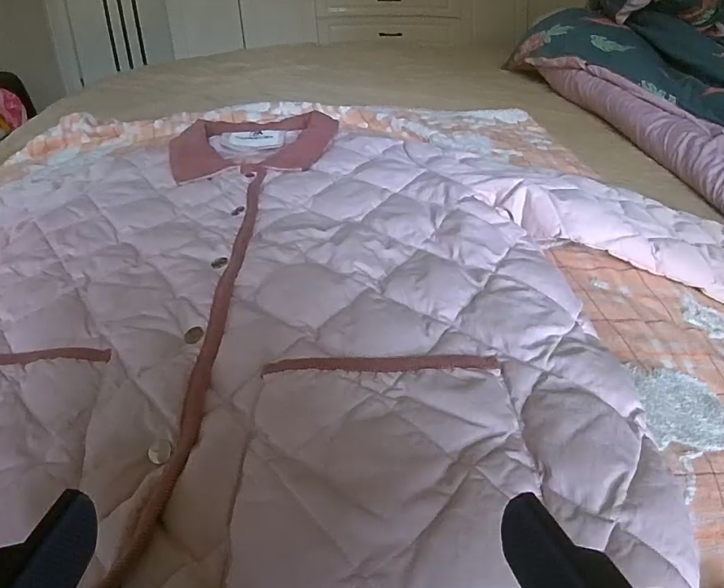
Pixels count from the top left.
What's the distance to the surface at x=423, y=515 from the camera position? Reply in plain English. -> That's 0.20 m.
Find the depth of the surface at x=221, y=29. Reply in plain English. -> I'd estimate 2.43 m.
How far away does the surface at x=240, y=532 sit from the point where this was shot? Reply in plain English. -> About 0.20 m.
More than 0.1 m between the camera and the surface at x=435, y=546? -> yes
